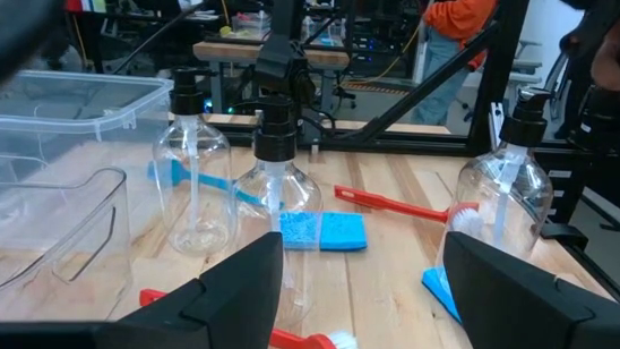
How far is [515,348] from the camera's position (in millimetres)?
69

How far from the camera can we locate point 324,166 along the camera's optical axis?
60.8cm

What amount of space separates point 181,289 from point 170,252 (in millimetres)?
353

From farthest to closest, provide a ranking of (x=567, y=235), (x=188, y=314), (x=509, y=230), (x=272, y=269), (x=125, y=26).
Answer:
(x=125, y=26)
(x=567, y=235)
(x=509, y=230)
(x=272, y=269)
(x=188, y=314)

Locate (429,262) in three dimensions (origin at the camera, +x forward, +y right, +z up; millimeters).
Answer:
(390, 131, -96)

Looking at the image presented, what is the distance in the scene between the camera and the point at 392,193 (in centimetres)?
53.4

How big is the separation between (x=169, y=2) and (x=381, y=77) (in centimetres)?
210.4

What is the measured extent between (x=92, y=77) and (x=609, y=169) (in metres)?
0.88

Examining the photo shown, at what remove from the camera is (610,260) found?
75.96 inches

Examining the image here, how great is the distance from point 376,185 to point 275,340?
1.072 ft

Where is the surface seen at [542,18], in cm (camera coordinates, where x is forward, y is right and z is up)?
(287.1, 188.8, 126.4)

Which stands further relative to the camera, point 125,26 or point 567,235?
point 125,26

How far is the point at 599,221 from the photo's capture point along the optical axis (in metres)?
2.31

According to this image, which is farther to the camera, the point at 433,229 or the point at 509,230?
the point at 433,229

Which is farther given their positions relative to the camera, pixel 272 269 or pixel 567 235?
pixel 567 235

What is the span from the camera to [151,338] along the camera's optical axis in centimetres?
4.4

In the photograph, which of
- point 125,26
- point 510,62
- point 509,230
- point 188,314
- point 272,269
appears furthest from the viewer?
point 125,26

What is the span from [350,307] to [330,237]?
93 millimetres

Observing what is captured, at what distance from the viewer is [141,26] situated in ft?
11.91

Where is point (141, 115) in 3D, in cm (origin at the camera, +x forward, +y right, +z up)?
(37.2, -16.5, 5.8)

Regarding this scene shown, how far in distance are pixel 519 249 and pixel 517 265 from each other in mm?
247

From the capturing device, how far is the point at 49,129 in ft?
1.01

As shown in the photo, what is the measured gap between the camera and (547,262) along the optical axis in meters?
0.40
